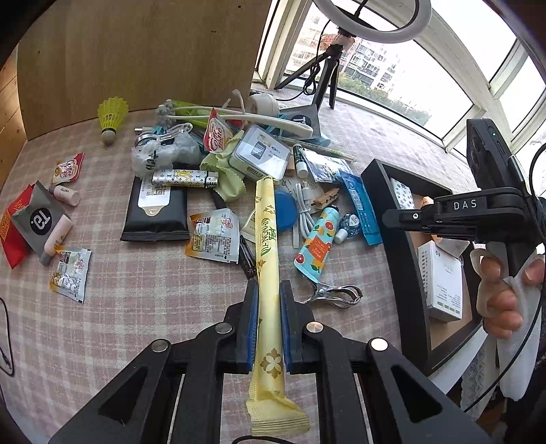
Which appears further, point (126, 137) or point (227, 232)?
point (126, 137)

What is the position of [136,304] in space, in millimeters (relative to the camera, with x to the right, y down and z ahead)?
(-137, 74, 175)

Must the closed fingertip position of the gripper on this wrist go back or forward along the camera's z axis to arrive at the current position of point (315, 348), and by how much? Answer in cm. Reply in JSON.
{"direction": "back", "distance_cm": 6.0}

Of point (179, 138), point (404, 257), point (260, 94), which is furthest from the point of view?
point (260, 94)

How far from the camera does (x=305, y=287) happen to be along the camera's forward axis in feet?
0.764

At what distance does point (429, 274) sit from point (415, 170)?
32.8 centimetres

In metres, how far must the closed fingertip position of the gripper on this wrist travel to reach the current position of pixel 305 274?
0.097

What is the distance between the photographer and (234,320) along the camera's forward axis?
85mm

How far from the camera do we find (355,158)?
0.356 metres

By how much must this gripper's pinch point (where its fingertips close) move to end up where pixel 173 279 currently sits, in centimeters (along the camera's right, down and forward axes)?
(-10.0, 1.4, 6.8)

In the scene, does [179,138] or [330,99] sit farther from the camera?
[330,99]

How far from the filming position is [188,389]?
4.6cm

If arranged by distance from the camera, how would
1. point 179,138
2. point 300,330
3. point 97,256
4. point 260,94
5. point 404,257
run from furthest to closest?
1. point 260,94
2. point 404,257
3. point 179,138
4. point 97,256
5. point 300,330

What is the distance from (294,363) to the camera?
65 millimetres

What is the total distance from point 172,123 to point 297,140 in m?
0.200

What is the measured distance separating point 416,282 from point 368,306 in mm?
76

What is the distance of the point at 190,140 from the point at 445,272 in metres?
0.441

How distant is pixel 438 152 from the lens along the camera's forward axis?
631 mm

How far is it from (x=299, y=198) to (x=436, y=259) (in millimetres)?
256

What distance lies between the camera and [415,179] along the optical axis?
0.350 m

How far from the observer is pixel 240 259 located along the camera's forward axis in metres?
0.222

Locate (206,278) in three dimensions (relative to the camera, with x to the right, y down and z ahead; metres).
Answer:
(-0.066, 0.048, 0.209)

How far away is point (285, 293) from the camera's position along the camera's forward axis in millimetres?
104

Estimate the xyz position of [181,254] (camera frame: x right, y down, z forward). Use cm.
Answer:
(-9.5, 2.5, 21.2)

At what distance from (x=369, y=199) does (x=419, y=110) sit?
0.635 metres

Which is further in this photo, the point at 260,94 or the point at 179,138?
the point at 260,94

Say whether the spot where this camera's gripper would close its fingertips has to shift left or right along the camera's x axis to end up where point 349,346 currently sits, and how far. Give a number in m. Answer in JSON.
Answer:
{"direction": "right", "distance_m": 0.031}
